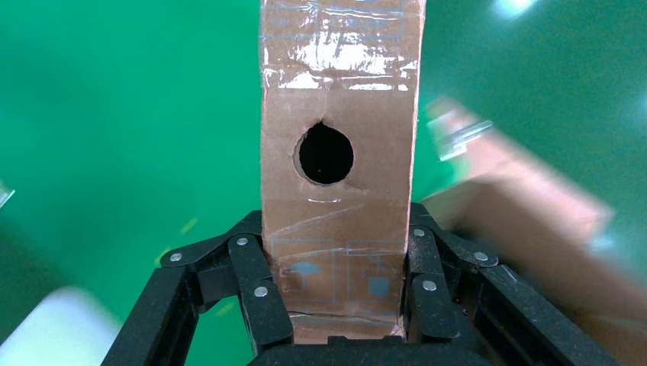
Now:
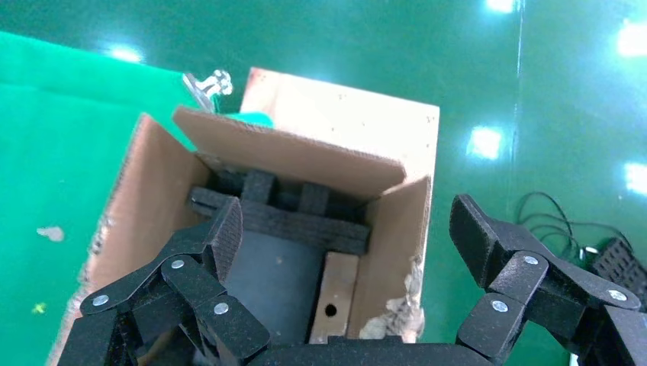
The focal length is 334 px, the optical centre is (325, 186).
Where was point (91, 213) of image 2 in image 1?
hidden
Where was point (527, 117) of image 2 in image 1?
out of view
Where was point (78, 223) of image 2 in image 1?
hidden
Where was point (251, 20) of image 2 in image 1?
[505, 87]
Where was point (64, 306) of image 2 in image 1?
hidden
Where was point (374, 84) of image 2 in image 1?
[597, 188]
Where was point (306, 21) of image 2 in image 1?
[556, 106]
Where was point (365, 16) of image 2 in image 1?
[615, 120]
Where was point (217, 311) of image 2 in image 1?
on the gripper
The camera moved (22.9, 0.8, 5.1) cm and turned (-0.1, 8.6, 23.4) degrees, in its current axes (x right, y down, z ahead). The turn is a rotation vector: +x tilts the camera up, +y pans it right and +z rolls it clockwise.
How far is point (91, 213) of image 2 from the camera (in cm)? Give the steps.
Match in image 1: hidden, so can't triangulate
Depth by eye ≈ 45.1 cm
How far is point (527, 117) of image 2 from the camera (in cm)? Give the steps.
Match in image 1: out of view, so can't triangulate
Depth by eye ≈ 52.3 cm
